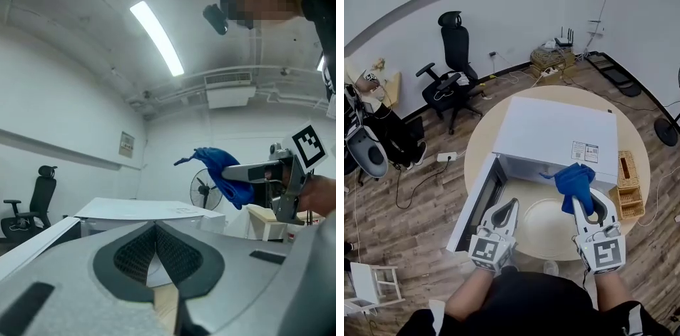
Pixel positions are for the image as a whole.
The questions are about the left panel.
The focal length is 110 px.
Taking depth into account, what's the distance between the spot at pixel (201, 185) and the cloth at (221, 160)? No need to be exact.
1.8 m

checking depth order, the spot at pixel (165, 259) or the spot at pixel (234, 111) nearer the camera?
the spot at pixel (165, 259)

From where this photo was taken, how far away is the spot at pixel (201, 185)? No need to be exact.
1.9 m

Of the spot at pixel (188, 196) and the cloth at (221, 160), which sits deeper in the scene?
the spot at pixel (188, 196)

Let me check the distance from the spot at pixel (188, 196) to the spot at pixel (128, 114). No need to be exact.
2.4 m

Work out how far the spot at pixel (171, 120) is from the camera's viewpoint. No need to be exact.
2.8 m

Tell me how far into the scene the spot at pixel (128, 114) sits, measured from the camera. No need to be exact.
2.4 m

